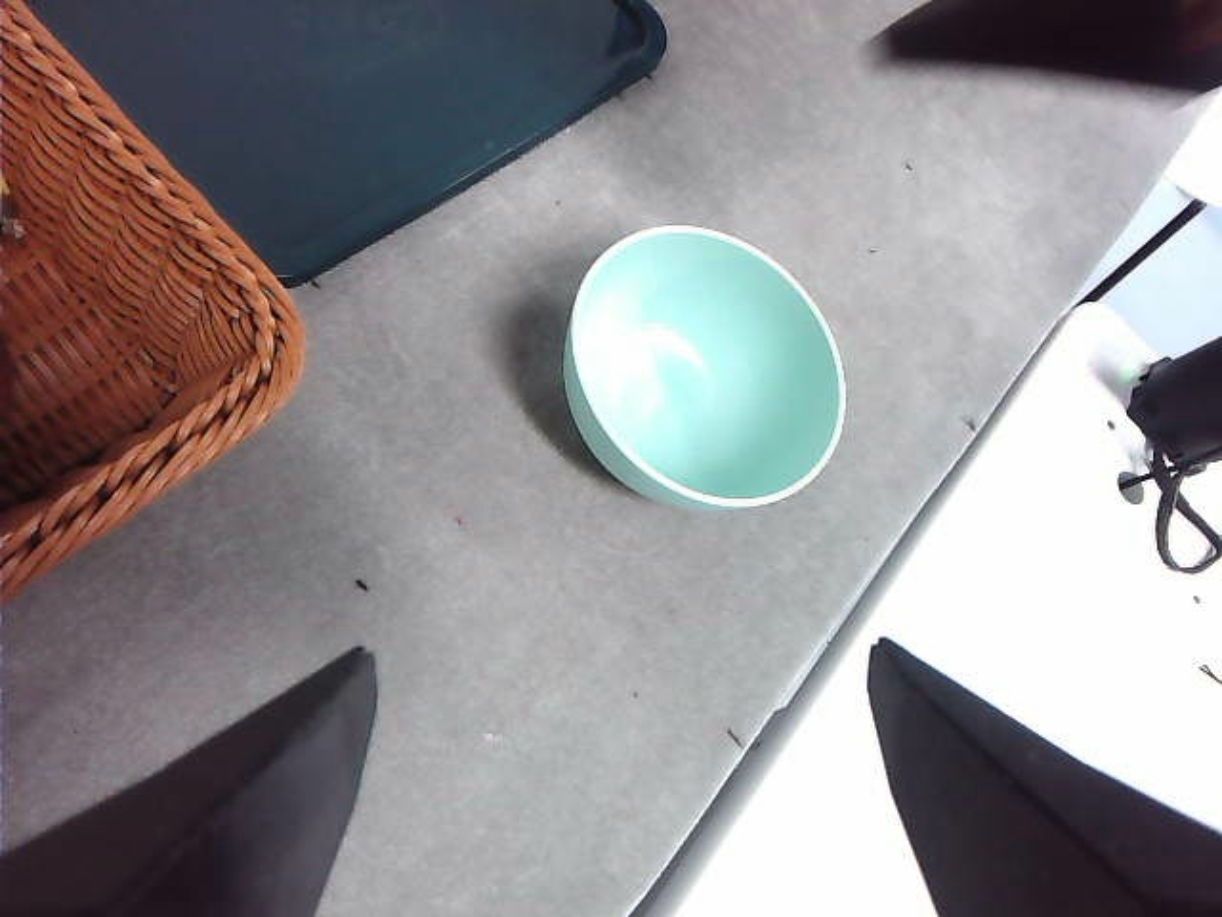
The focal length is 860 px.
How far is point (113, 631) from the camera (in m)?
0.281
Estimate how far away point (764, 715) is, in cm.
35.8
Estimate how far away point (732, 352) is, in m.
0.393
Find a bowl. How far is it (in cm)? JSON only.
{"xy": [705, 365], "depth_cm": 40.0}
